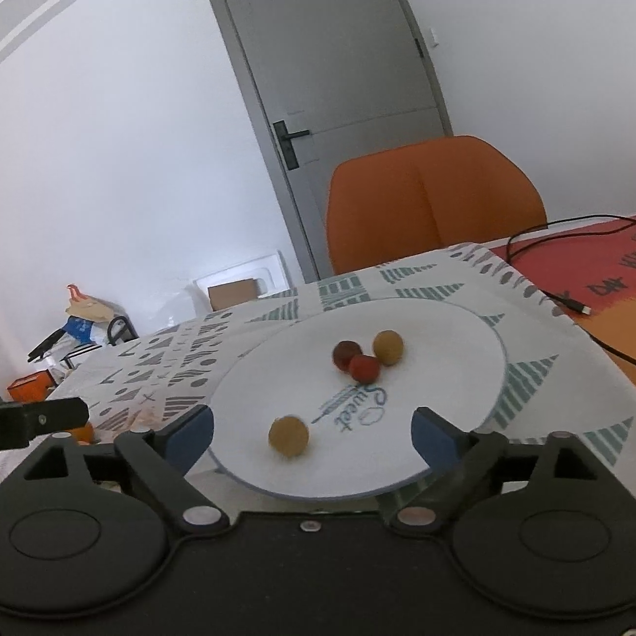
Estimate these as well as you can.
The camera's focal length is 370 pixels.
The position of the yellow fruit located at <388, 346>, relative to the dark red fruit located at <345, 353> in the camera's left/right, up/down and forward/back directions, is 1.3 inches to the right, 0.2 inches up and 0.5 inches back.
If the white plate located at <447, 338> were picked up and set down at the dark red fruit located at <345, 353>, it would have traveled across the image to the left.
